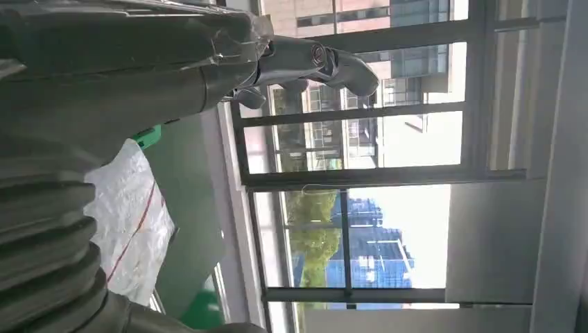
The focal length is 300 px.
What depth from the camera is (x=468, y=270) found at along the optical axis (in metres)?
1.957

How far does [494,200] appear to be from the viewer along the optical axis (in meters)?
1.892

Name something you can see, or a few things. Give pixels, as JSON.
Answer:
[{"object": "grey parcel", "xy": [132, 221]}]

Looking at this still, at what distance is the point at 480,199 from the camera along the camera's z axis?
6.255 ft

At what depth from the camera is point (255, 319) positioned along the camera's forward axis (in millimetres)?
2157

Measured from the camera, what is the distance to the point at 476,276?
1951mm
